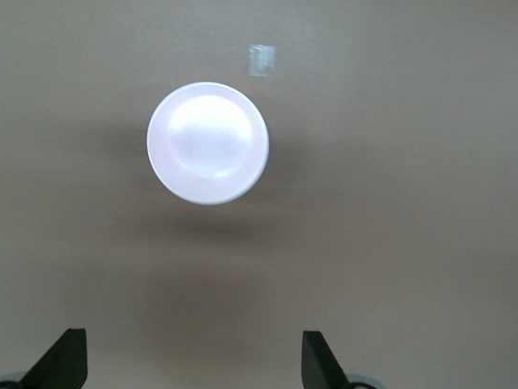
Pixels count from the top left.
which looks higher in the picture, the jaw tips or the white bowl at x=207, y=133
The white bowl at x=207, y=133.

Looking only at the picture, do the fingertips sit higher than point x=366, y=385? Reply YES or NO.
YES.

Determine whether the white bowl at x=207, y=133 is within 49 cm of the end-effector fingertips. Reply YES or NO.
YES.

